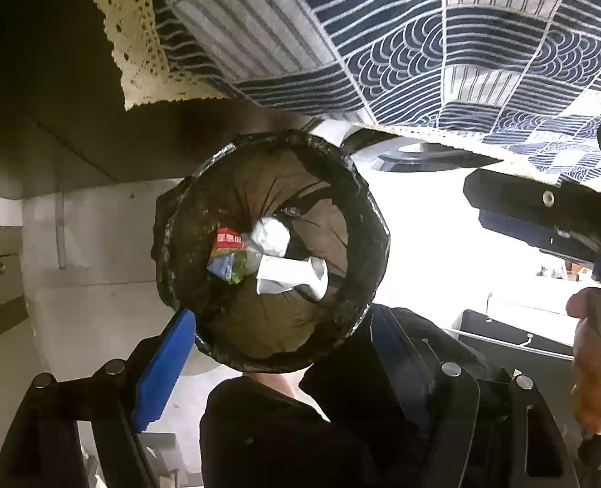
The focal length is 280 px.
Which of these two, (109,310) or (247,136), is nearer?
(247,136)

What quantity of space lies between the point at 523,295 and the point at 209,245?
5.379ft

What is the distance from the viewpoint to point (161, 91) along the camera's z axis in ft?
0.63

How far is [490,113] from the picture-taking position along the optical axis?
0.23 meters

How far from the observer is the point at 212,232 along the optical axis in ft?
1.10

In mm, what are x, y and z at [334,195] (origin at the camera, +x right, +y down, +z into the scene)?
(40, -57, 331)

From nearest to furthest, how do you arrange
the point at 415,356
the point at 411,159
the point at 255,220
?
the point at 415,356
the point at 255,220
the point at 411,159

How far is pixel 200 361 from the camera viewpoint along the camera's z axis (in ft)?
2.51

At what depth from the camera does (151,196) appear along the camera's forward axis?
679 mm

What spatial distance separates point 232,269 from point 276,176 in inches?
4.95

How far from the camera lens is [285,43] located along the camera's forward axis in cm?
10.9

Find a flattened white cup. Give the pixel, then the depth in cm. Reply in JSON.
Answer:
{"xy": [291, 275], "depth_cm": 34.5}

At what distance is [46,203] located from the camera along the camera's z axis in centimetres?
55.4

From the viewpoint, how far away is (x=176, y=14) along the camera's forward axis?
0.277ft

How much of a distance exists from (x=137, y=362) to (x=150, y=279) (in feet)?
2.40

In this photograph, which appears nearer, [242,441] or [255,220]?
[242,441]

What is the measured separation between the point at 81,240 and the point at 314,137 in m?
0.72

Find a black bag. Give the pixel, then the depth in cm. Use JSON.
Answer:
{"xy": [363, 227], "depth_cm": 32.7}

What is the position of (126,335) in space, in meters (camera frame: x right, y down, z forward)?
(-0.507, 0.271, 0.677)
